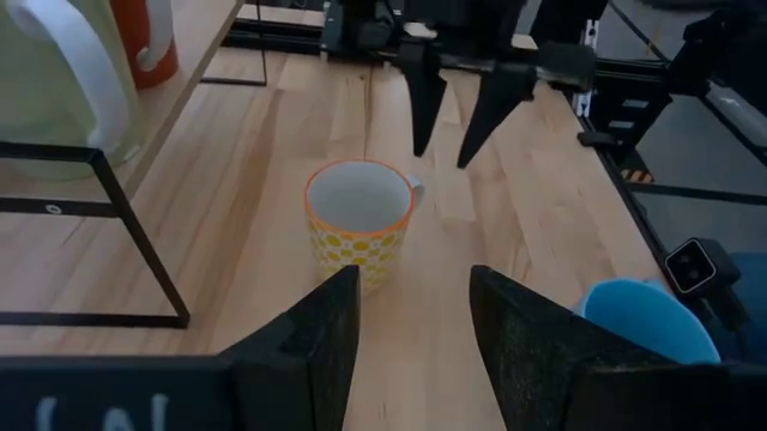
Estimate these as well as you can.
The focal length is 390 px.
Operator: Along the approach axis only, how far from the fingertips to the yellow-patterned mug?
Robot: 226 millimetres
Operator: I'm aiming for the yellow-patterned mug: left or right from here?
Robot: left
